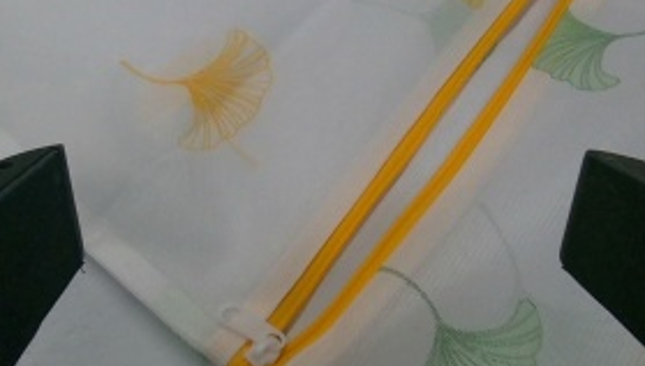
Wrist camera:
Between point (183,40) and point (91,325), the one lying at greater depth is point (183,40).
Between point (276,191) and point (216,38), the one lying at greater depth is point (216,38).
Between point (137,202) and point (132,346), the one lying at greater depth is point (137,202).
Measured from the camera, point (583,343) is 6 inches away.
